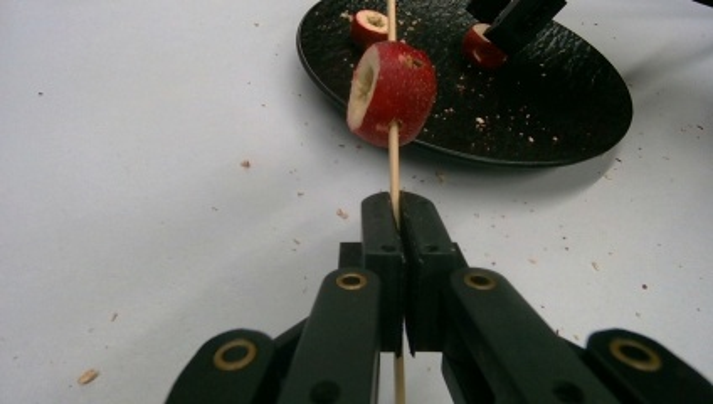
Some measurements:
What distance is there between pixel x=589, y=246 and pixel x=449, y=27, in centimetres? Roughly 19.2 centimetres.
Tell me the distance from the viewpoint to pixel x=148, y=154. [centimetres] Roughly 17.5 centimetres.
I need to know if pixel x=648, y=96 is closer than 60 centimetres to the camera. Yes.
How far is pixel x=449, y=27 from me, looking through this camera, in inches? Roughly 10.9 inches.
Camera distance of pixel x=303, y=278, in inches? Roughly 5.6 inches.
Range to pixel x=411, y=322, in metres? Roughly 0.081 metres.
